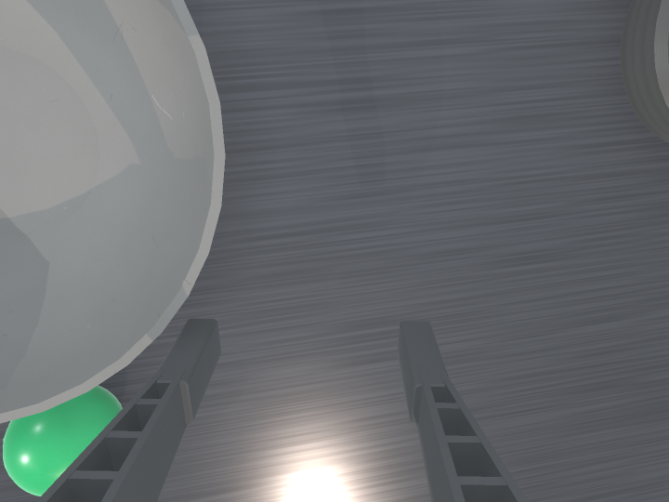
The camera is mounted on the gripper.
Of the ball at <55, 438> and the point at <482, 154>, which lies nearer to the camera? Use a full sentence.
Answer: For the ball at <55, 438> versus the point at <482, 154>, closer to the camera is the ball at <55, 438>.
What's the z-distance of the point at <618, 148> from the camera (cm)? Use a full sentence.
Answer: From the viewpoint of this photo, the point at <618, 148> is 19.8 centimeters away.
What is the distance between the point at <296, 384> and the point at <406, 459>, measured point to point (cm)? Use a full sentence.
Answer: The segment joining the point at <296, 384> and the point at <406, 459> has a length of 6.8 centimeters.
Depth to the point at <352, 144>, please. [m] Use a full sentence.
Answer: Seen from the camera, the point at <352, 144> lies at a depth of 0.181 meters.
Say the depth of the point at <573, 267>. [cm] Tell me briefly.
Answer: The point at <573, 267> is at a depth of 20.8 centimeters.
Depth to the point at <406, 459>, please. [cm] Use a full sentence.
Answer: Looking through the camera, the point at <406, 459> is about 21.7 centimeters away.
